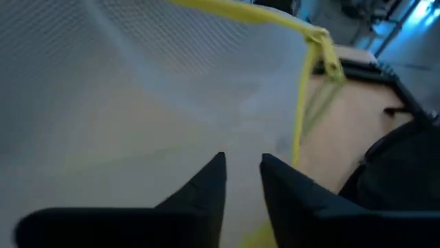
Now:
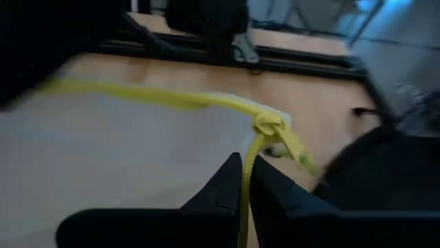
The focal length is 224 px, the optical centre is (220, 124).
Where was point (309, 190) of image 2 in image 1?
[350, 173]
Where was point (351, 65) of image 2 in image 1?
[382, 71]
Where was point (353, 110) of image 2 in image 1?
[385, 110]
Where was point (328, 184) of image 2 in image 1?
[372, 164]
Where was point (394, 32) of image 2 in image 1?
[412, 56]
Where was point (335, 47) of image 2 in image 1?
[364, 56]
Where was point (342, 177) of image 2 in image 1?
[385, 158]
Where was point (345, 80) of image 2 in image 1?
[376, 84]
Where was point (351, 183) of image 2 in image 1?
[395, 163]
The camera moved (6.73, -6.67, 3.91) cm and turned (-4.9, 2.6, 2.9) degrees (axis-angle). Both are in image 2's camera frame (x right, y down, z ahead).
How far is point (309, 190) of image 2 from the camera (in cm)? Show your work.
In image 1: (350, 173)
Lens distortion: small
Without the rotation = (350, 173) rotated by (4.9, -2.6, -2.9) degrees = (337, 146)
Shift in y = 146 - 190 = -44 px
Pixels from centre = 146 - 124 = 22 px
Depth = (focal length · move down - pixels from centre · move ahead) / shift = (224 · (-6.67) - 22 · 3.91) / (-44) = (-1494.08 - 86.02) / (-44) = -1580.1 / (-44) = 35.9 cm
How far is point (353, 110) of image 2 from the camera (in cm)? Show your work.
In image 1: (385, 110)
Lens distortion: small
Without the rotation = (385, 110) rotated by (4.9, -2.6, -2.9) degrees = (370, 83)
Shift in y = 83 - 110 = -27 px
Pixels from centre = 83 - 124 = -41 px
Depth = (focal length · move down - pixels from centre · move ahead) / shift = (224 · (-6.67) - (-41) · 3.91) / (-27) = (-1494.08 - (-160.31)) / (-27) = -1333.77 / (-27) = 49.4 cm
